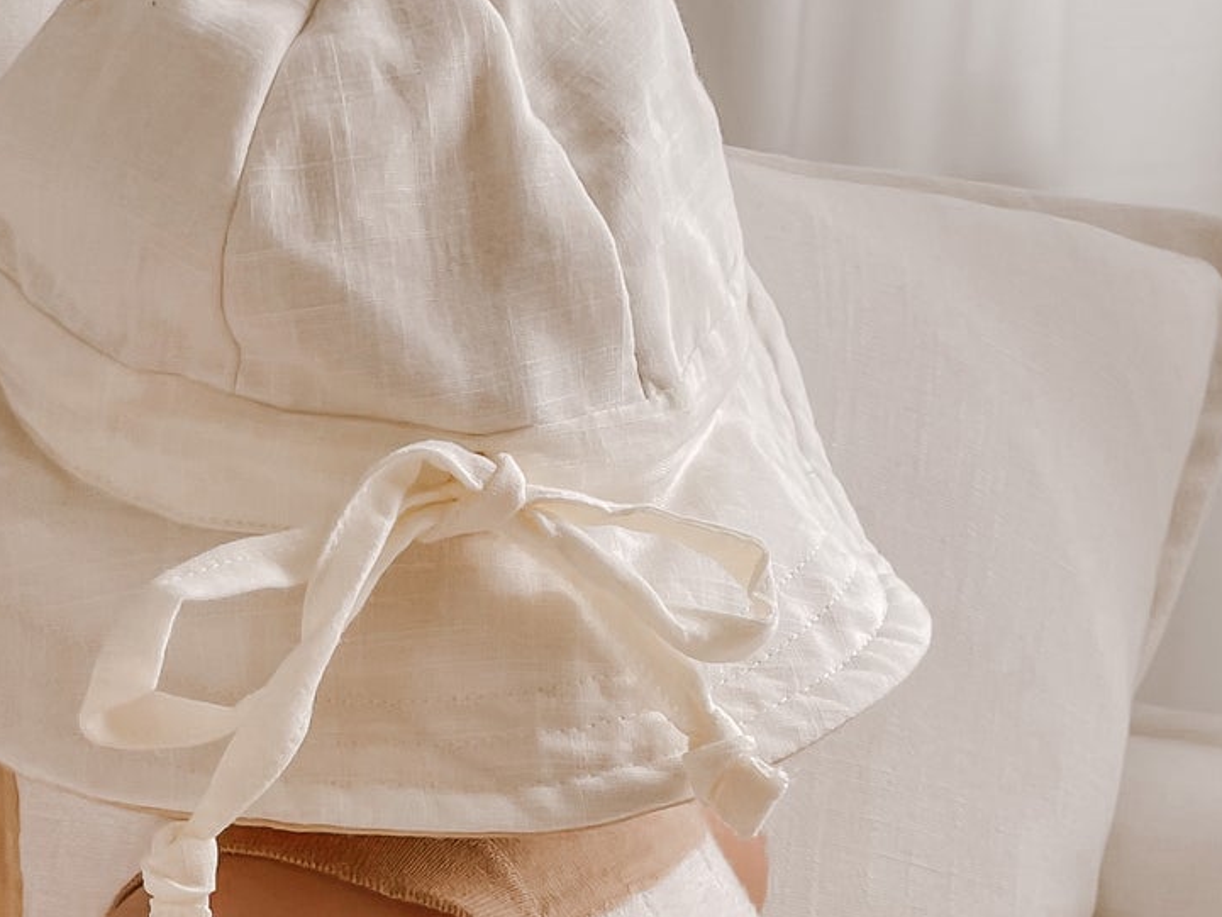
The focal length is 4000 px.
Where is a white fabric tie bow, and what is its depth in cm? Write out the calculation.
Position in the image: (349, 585)
Edges: (82, 716), (761, 565)
Size in the image = √((761 − 82)² + (716 − 565)²) = 696 px
True size ≈ 13.1 cm
Distance = focal length × true size ÷ size in the image = 4000 × 13.1 ÷ 696 = 75.3 cm
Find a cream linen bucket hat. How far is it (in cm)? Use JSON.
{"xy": [321, 389], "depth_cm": 77.6}
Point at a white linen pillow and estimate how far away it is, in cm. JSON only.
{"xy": [875, 836], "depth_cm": 106.5}
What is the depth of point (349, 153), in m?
0.78
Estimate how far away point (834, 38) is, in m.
1.41
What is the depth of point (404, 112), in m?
0.78
